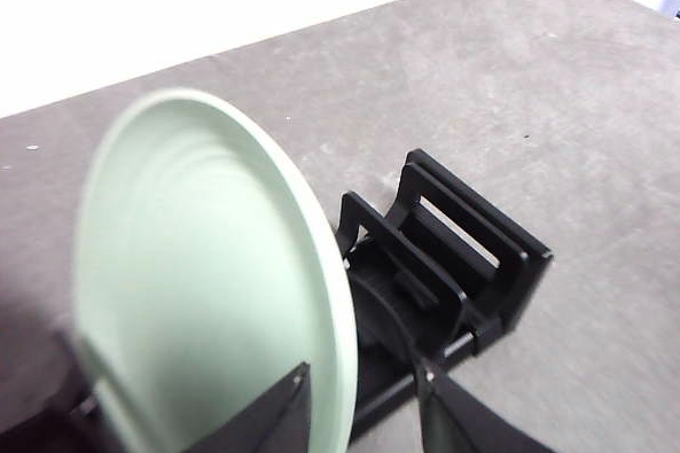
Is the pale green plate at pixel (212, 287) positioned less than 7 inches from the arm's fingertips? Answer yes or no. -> Yes.
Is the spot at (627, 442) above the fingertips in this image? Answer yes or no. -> No.
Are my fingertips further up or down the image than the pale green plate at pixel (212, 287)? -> Down.
